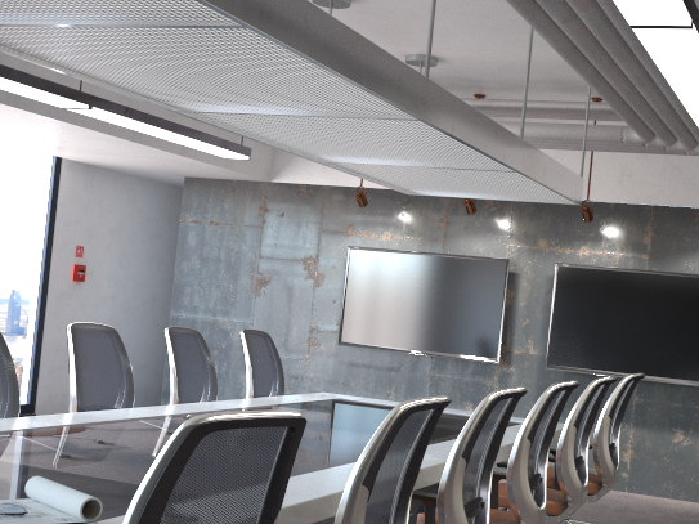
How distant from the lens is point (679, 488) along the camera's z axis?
9659 millimetres

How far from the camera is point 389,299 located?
10761 mm

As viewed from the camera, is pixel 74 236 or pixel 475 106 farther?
pixel 74 236

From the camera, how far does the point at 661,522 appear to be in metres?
8.47

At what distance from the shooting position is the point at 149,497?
8.47 ft

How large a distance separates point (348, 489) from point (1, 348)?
2.89m

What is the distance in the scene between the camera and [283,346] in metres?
11.3

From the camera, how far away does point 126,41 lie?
4.32m

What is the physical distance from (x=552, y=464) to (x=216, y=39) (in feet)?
22.8

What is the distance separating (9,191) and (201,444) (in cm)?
876

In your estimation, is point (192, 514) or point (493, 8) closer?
point (192, 514)

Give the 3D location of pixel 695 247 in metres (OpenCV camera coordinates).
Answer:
(3.01, -0.12, 9.75)

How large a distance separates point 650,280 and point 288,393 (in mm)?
3711

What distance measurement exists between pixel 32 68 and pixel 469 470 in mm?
5041

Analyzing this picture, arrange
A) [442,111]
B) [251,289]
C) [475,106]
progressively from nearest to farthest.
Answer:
[442,111] < [475,106] < [251,289]

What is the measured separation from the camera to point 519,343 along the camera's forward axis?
10.3m

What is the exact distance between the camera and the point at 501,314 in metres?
10.3

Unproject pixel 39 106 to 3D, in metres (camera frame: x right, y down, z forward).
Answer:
(-2.20, -1.11, 8.34)

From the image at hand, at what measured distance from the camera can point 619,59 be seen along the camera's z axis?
577 cm

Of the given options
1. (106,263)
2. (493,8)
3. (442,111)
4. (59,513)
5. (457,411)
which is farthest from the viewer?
(106,263)

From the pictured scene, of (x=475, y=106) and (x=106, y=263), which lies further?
(x=106, y=263)

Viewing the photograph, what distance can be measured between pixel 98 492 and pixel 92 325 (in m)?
3.10

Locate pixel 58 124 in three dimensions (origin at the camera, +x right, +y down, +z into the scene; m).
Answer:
(-2.17, -1.03, 8.75)
